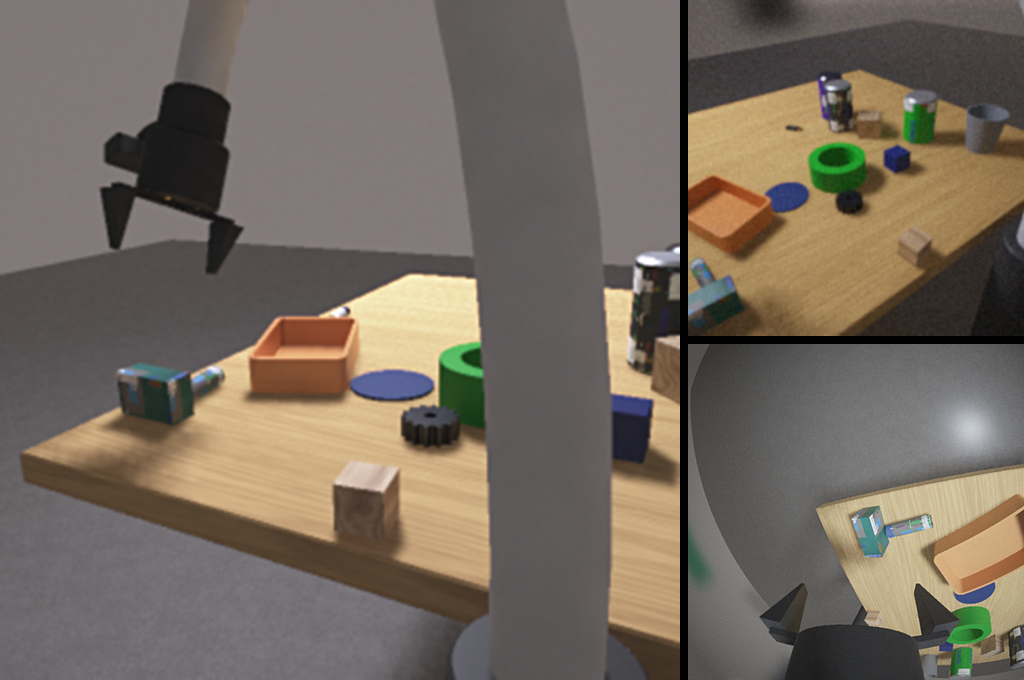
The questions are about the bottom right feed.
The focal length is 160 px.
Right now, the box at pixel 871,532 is 4 in from the gripper tips.
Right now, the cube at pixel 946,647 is 16 in from the gripper tips.
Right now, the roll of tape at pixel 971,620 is 11 in from the gripper tips.
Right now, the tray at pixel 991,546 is 9 in from the gripper tips.
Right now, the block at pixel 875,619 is 12 in from the gripper tips.
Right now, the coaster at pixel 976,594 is 11 in from the gripper tips.
